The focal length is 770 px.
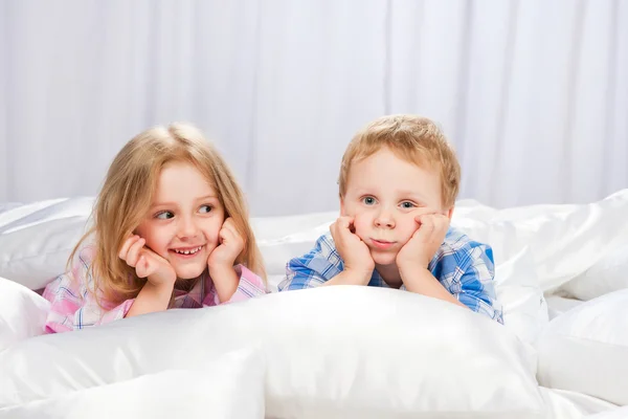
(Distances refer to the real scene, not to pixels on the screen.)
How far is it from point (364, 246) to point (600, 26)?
7.65ft

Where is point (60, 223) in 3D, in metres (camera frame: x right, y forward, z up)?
(-0.54, 1.63, -0.03)

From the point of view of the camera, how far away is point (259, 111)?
123 inches

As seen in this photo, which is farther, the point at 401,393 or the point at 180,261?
the point at 180,261

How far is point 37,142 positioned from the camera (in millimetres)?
3152

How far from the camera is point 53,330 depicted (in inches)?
49.3

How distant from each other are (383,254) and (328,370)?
396 millimetres

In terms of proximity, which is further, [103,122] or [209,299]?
[103,122]

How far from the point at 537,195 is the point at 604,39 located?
684mm

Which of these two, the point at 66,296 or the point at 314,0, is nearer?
the point at 66,296

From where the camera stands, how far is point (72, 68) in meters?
3.11

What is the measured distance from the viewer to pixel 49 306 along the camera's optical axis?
53.0 inches

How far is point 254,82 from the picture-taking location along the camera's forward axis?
313 cm

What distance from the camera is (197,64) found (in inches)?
123

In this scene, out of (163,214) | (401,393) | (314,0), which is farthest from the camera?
(314,0)

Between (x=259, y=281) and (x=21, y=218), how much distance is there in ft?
2.44

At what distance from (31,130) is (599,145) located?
2.33 m

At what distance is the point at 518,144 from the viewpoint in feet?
10.3

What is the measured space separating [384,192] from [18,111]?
2.38 meters

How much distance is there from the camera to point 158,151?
122cm

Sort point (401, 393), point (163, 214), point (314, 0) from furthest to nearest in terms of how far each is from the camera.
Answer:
point (314, 0), point (163, 214), point (401, 393)

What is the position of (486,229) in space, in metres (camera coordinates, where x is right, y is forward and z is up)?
(0.38, 1.71, -0.05)

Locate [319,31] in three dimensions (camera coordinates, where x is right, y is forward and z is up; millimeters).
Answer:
(23, 3105, 718)
